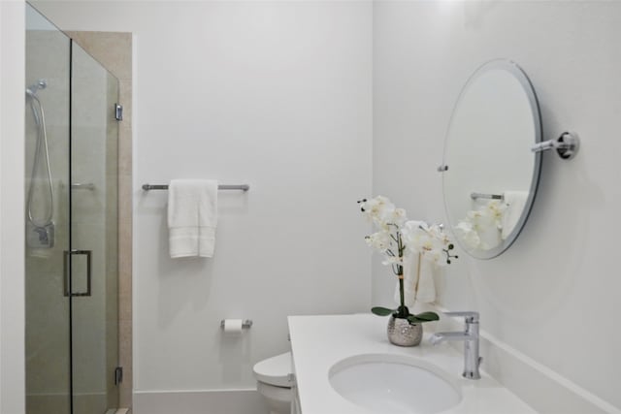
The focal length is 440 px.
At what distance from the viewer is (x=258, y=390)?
2193mm

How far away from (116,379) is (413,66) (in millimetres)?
2220

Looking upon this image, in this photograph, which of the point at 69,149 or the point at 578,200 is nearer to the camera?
the point at 578,200

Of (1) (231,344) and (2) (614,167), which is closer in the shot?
(2) (614,167)

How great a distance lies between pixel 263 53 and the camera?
99.9 inches

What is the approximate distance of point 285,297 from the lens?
2.56 metres

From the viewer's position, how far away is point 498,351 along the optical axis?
1.17m

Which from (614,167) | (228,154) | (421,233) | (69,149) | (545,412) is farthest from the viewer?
(228,154)

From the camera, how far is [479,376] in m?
1.19

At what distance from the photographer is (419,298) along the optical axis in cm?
158

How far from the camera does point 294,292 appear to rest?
2.57 meters

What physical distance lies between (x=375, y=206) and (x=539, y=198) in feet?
1.82

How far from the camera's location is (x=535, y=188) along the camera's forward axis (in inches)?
39.9

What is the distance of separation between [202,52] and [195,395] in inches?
75.8

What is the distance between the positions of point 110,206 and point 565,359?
214cm

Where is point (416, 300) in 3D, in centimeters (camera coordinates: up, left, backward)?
(-33, -38, -159)

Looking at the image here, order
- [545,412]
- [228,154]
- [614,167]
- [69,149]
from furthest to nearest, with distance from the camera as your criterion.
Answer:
[228,154]
[69,149]
[545,412]
[614,167]

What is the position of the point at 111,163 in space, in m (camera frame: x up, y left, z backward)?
(0.23, 1.05, -2.34)

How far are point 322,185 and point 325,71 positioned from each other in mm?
664

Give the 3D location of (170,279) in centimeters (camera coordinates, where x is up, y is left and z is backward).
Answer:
(-41, 78, -248)

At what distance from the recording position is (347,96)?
2.59 m

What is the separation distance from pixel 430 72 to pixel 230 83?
1.23 metres

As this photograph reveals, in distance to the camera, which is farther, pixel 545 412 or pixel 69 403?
pixel 69 403
